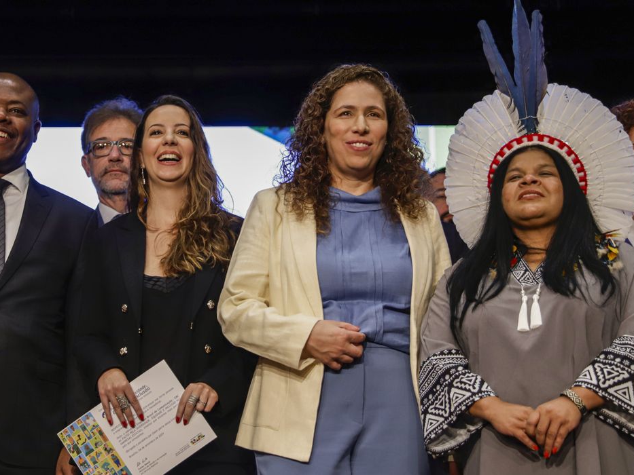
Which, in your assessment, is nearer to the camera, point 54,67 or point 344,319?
point 344,319

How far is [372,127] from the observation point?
313 centimetres

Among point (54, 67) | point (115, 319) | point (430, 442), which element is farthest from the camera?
point (54, 67)

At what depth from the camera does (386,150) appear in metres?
3.28

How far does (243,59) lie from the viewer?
6394 mm

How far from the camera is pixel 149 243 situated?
3351 mm

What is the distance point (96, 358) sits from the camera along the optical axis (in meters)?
3.10

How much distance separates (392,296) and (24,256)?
4.74ft

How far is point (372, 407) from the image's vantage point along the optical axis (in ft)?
9.16

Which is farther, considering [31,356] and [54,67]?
[54,67]

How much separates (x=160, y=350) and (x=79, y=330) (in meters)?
0.33

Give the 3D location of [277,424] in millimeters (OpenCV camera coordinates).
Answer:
(-122, 577, 2806)

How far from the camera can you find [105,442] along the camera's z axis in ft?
9.78

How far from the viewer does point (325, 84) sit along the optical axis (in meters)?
3.25

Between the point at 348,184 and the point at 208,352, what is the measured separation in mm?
754

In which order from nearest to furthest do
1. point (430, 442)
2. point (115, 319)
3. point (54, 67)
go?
point (430, 442), point (115, 319), point (54, 67)

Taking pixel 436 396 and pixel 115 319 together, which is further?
pixel 115 319

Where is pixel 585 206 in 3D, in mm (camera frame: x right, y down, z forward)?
(836, -96, 2845)

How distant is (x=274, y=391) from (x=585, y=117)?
1337 mm

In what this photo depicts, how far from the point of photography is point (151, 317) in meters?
3.15

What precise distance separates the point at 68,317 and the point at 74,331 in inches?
2.6

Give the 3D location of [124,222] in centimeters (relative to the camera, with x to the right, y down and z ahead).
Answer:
(-72, -6, 340)

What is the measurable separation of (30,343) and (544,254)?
1862 mm
